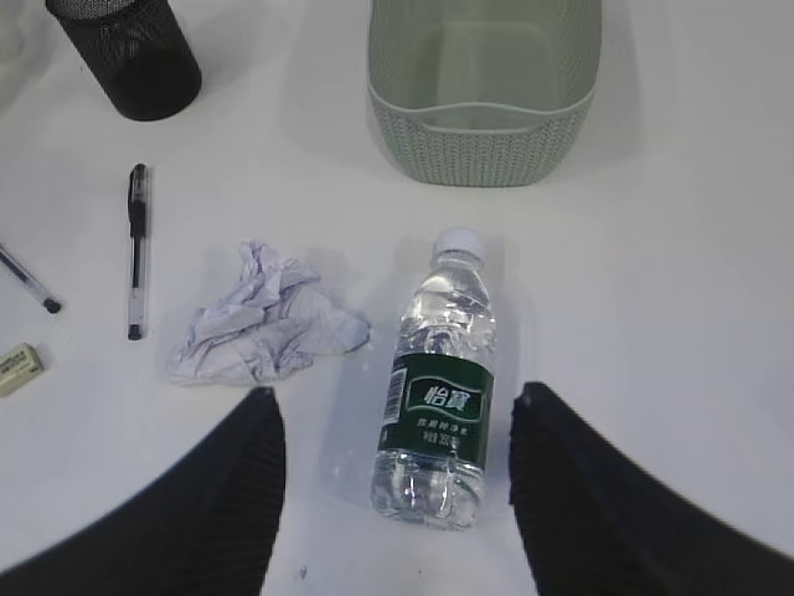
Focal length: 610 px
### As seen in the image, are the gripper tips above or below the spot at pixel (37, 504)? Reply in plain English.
In the image, the gripper tips are above the spot at pixel (37, 504).

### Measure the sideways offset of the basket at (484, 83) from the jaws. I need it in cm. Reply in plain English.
I need to move sideways to line up with the basket at (484, 83), and the move is 8.3 cm right.

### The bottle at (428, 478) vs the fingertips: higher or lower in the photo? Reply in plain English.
The bottle at (428, 478) is lower in the photo.

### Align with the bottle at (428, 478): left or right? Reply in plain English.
The lateral correction needed for the bottle at (428, 478) is to the right.

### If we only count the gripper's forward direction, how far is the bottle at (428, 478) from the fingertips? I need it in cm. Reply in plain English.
Measured along the approach axis, the fingertips are short of the bottle at (428, 478) by 14.0 cm.

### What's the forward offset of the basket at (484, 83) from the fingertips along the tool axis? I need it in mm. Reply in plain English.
The forward offset of the basket at (484, 83) from the gripper's fingertips along the gripper's axis is 421 mm.

